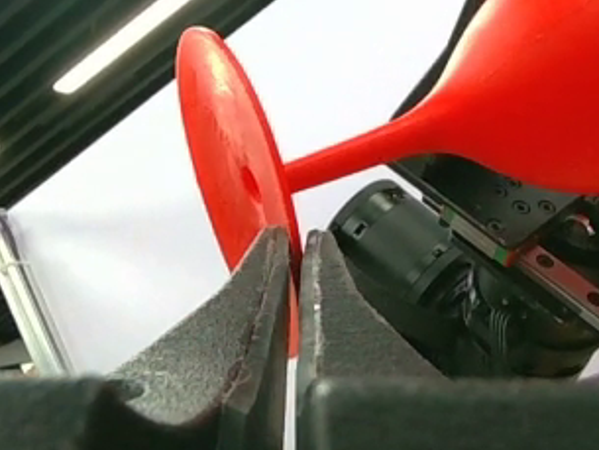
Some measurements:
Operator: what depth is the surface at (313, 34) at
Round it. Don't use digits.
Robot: eighty-six centimetres
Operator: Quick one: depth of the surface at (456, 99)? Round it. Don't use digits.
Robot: eighteen centimetres
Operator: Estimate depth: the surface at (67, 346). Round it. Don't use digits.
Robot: ninety-nine centimetres
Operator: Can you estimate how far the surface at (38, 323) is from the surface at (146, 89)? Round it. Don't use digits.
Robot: two hundred forty-six centimetres
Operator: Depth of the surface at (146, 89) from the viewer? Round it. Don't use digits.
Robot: three hundred thirty-two centimetres
